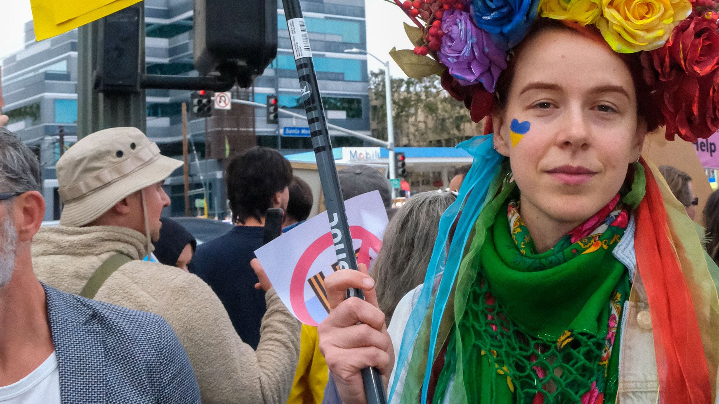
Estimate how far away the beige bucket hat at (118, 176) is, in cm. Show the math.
Endpoints: (63, 225), (176, 159)
Actual span ≈ 35.5 cm
Span in the image = sqrt((176 - 63)^2 + (225 - 159)^2) = 131 px
Focal length ≈ 1010 px
Distance = focal length * actual span / span in the image = 1010 * 35.5 / 131 = 273.7 cm
